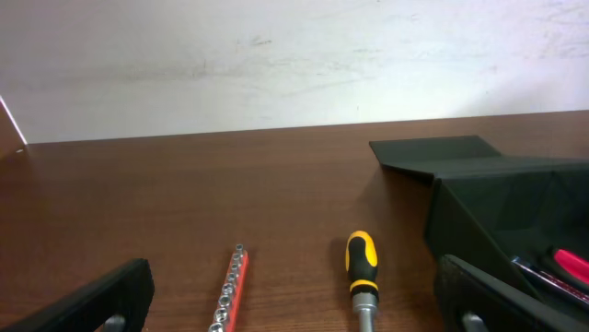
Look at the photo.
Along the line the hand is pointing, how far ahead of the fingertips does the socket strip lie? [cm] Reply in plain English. It's 12.0 cm.
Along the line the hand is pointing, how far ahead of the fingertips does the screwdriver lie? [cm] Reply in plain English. It's 15.2 cm.
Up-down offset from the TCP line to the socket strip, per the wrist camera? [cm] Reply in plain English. 14.4 cm down in the tool frame.
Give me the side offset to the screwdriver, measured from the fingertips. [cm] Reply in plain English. About 6.4 cm to the right, I think.
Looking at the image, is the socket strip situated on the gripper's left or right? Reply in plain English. Going by the photo, left.
